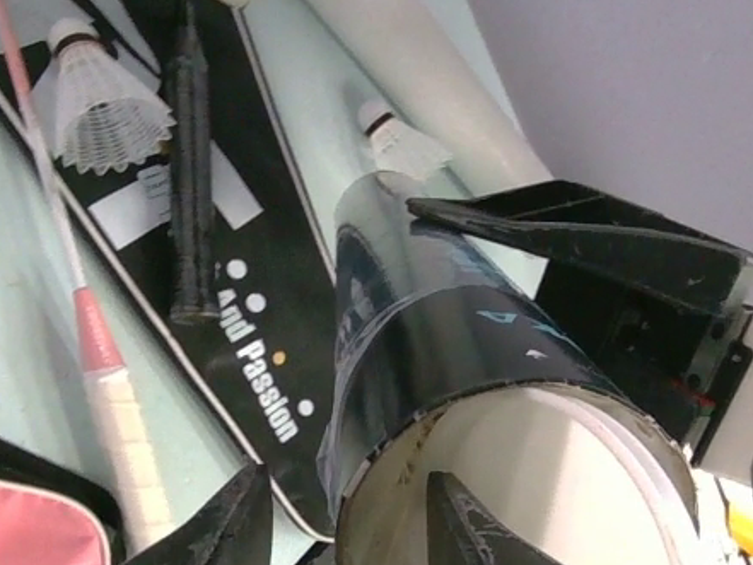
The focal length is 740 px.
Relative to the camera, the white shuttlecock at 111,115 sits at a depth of 417 mm.
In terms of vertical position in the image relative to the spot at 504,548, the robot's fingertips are further up.
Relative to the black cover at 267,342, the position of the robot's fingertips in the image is lower.
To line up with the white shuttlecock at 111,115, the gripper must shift left.
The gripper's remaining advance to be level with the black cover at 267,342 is 248 mm.
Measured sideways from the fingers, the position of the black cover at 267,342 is 54 mm to the left.
